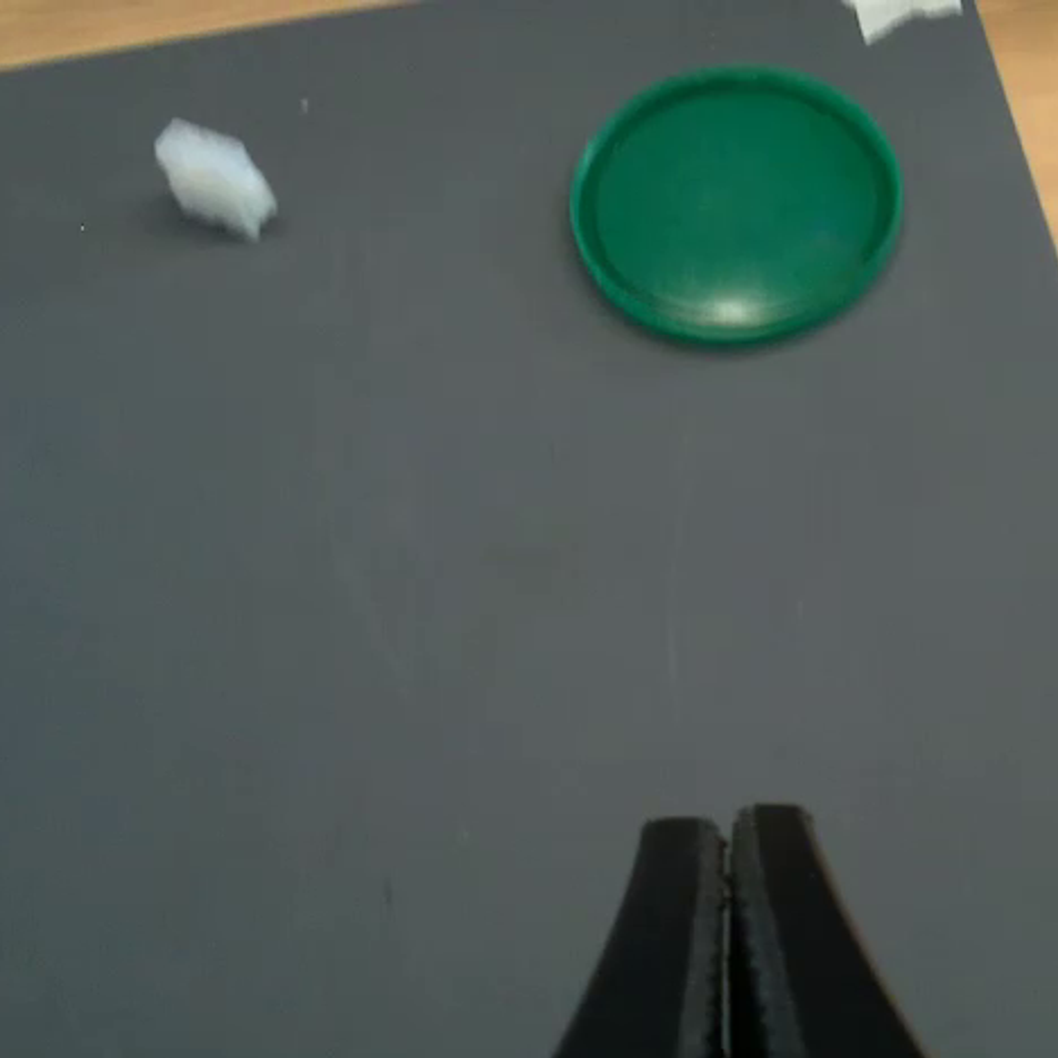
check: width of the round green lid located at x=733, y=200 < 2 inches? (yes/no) no
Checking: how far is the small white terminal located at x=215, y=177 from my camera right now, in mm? 366 millimetres
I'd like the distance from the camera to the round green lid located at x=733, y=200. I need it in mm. 373 millimetres
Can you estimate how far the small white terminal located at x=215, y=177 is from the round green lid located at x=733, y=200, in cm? 13.8 centimetres
